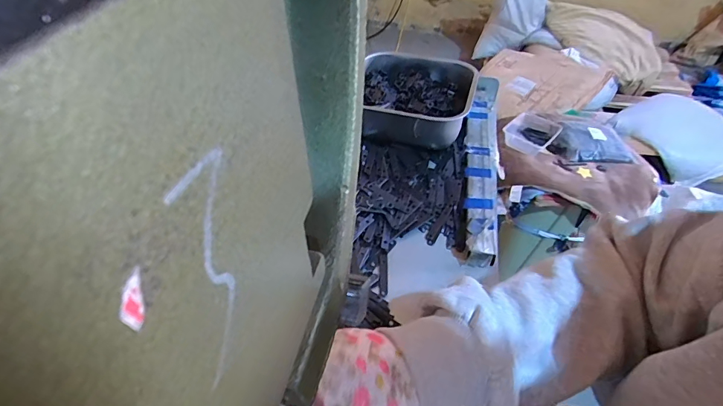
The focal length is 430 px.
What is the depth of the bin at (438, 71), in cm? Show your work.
Edges: (364, 101), (472, 101)
Actual size ≈ 15.7 cm
Apparent size = 472 - 364 = 108 px
Distance = focal length * actual size / apparent size = 430 * 15.7 / 108 = 62.5 cm
